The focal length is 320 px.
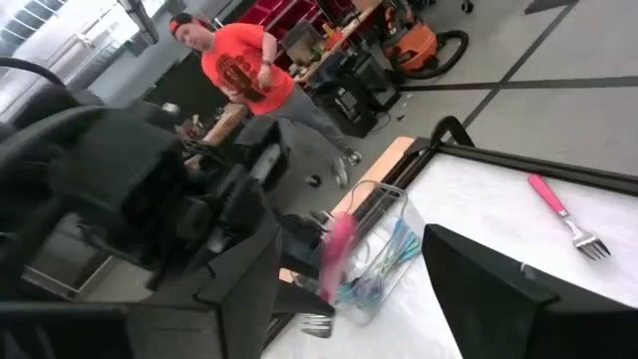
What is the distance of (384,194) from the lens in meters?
0.762

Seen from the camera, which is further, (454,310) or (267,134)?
(267,134)

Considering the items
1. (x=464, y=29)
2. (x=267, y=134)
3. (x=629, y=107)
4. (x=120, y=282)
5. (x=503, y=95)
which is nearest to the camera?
(x=267, y=134)

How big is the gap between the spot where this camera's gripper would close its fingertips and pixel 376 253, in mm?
581

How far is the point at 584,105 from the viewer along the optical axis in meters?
1.612

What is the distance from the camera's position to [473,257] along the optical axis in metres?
0.078

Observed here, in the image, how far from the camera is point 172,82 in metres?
4.286

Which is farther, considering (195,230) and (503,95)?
(503,95)

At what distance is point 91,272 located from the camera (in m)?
4.689

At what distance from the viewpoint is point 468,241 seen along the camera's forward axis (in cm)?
8.9

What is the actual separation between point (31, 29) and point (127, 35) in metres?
1.032

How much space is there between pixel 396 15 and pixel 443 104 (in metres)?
1.126

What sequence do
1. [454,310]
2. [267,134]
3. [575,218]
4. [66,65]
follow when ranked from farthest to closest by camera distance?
1. [66,65]
2. [575,218]
3. [267,134]
4. [454,310]

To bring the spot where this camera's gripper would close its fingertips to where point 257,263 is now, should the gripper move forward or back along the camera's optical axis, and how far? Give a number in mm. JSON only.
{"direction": "back", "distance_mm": 31}

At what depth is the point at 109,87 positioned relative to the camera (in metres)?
4.261

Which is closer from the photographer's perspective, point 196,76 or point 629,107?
point 629,107

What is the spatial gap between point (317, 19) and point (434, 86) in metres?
2.113

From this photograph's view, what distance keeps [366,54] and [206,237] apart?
3.069m

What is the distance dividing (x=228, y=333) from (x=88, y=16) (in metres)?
4.738

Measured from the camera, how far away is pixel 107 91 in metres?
4.265

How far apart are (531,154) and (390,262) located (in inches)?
56.06

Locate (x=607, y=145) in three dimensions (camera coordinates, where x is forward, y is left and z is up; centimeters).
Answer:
(139.6, -126.1, 16.0)

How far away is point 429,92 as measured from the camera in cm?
279.7

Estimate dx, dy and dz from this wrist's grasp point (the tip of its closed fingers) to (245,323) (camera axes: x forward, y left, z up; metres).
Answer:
(-0.038, 0.027, -0.013)

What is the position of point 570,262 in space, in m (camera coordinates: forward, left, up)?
(0.418, -0.329, -0.107)

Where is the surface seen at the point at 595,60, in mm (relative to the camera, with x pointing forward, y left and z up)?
(1756, -1520, 669)

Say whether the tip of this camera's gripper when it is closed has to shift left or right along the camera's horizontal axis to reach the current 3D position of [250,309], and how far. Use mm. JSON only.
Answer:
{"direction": "left", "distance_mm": 27}
